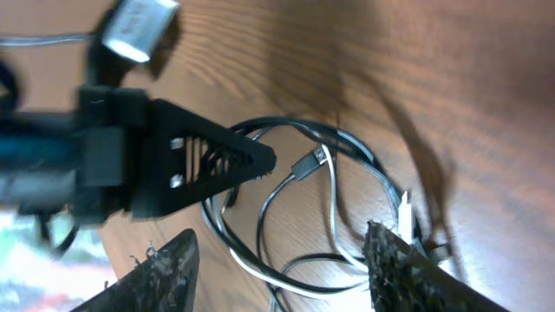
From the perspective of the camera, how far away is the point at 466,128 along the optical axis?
168 mm

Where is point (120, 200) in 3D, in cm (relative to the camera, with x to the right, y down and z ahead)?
(-8.0, 2.4, 14.6)

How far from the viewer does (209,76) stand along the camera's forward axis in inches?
14.31

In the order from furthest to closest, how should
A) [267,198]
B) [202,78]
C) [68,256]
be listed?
[68,256] > [202,78] > [267,198]

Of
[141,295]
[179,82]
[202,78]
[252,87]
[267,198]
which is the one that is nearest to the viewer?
[141,295]

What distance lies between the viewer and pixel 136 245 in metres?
0.509

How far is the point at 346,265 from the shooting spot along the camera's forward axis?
21.9cm

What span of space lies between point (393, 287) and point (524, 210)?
0.420ft

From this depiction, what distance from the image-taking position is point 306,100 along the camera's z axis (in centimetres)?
25.2

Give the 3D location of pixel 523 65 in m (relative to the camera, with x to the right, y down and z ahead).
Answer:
(0.135, -0.048, 0.151)

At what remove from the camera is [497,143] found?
15.7cm

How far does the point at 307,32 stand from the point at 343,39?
0.041 m

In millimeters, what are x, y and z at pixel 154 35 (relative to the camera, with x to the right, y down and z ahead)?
(-69, -68, 160)

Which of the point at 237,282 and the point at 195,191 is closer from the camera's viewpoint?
the point at 195,191

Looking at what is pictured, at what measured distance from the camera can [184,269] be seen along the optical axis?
3.04 inches

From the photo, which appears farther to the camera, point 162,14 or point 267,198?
point 267,198

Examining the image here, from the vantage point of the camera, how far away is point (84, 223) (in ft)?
0.404

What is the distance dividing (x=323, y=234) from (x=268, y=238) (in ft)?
0.216

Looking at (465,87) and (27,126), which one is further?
(465,87)

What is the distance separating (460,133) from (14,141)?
243 millimetres

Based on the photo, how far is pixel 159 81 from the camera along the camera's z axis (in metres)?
0.466

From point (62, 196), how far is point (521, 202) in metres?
0.240

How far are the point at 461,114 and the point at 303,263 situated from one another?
0.168 m
